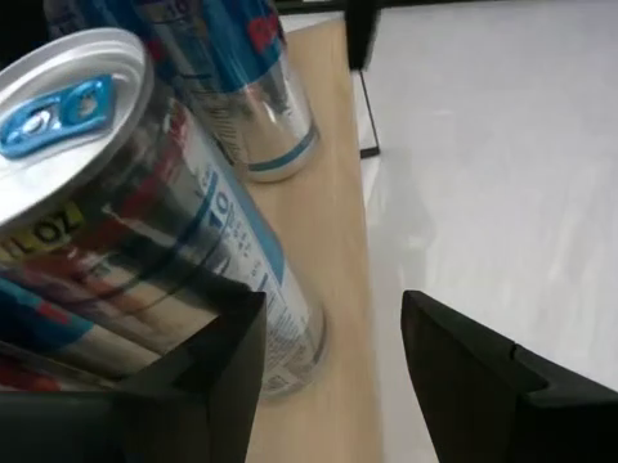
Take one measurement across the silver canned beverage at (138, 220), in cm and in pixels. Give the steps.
Actual size ~ 4.8 cm
Edges: (91, 319), (191, 114)
Size in the image = sqrt((191 - 91)**2 + (319 - 114)**2) = 228 px
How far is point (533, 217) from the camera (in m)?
0.331
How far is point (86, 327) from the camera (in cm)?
13.5
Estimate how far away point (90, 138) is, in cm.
6.9
